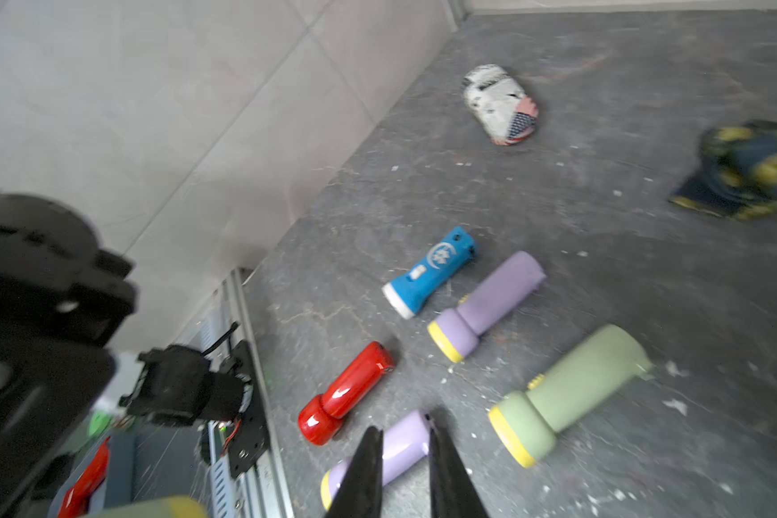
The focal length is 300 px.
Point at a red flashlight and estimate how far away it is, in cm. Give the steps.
Position in the image: (319, 420)
Opposite edges: (305, 436), (384, 348)
Size in pixels = √((384 - 305)² + (436 - 348)²) = 118 px
Actual size ≈ 12.6 cm
Depth = focal length · actual size / size in pixels = 300 · 12.6 / 118 = 32.0 cm
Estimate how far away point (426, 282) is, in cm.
34.1
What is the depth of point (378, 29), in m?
0.598
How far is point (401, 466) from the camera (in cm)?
27.7
